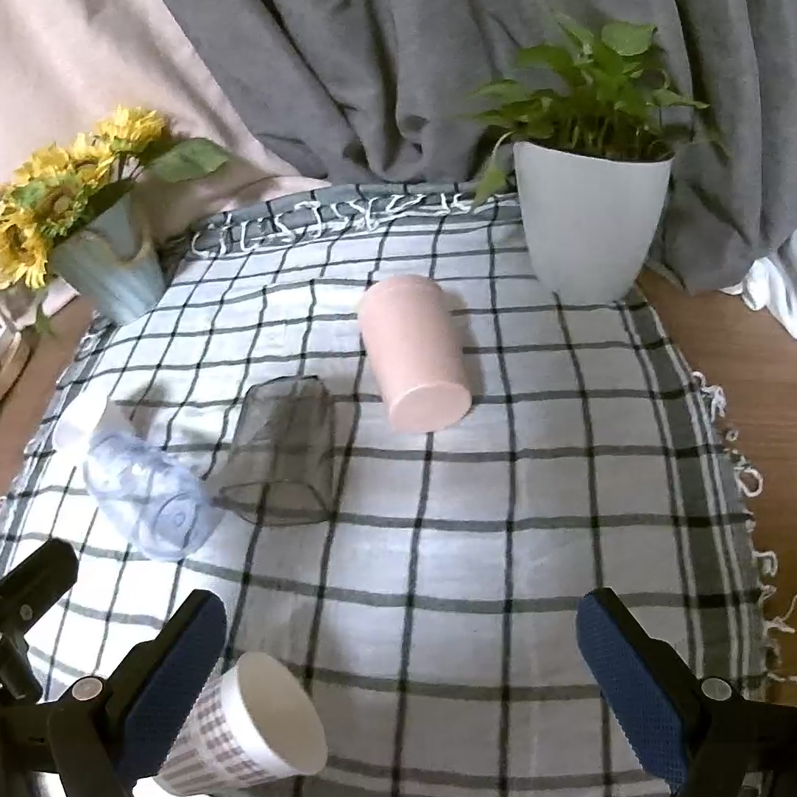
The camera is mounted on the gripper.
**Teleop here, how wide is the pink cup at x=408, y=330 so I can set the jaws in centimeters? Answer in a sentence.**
I'd say 6.3 centimeters.

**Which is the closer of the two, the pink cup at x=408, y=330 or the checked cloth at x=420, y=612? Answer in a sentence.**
Pretty sure it's the checked cloth.

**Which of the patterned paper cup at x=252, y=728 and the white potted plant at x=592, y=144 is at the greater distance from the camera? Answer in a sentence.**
I'd go with the white potted plant.

